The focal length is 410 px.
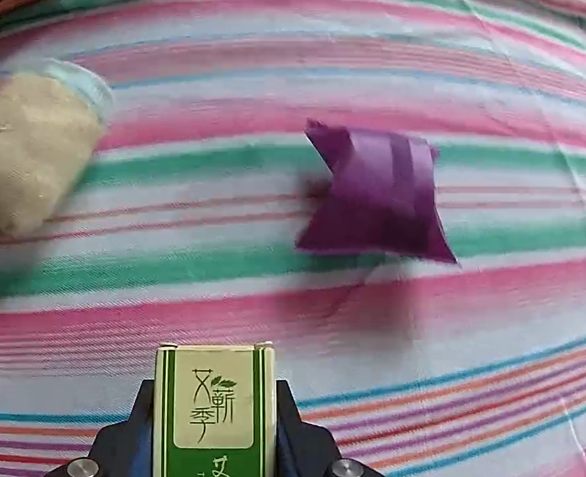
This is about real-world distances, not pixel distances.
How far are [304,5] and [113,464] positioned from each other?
24.4 centimetres

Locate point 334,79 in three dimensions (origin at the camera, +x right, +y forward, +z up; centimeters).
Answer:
(2.3, 19.2, 7.9)

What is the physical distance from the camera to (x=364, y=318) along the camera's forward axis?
144mm

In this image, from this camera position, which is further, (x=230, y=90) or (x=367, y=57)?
(x=367, y=57)

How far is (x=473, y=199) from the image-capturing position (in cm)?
17.5

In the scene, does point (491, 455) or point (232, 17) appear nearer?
point (491, 455)

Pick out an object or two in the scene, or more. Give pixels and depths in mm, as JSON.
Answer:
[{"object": "purple pouch", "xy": [379, 197], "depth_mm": 132}, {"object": "cream rolled cloth", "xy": [21, 164], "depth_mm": 112}, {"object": "green box", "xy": [213, 472], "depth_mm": 86}, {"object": "striped bedspread", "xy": [487, 403], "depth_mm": 136}]

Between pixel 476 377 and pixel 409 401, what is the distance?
0.102 feet

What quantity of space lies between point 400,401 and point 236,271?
0.246 ft

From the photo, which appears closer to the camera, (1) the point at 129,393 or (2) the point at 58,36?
(1) the point at 129,393

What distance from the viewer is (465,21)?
0.788 feet

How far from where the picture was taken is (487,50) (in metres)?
0.23

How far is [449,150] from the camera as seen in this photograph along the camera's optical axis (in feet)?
0.61

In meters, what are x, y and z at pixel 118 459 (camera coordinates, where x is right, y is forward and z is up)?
(-0.037, 0.073, -0.048)

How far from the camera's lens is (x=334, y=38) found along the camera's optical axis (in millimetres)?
206

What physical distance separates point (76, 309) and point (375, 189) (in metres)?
0.11

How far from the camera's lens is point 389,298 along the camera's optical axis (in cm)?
14.9

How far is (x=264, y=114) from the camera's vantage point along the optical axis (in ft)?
0.58
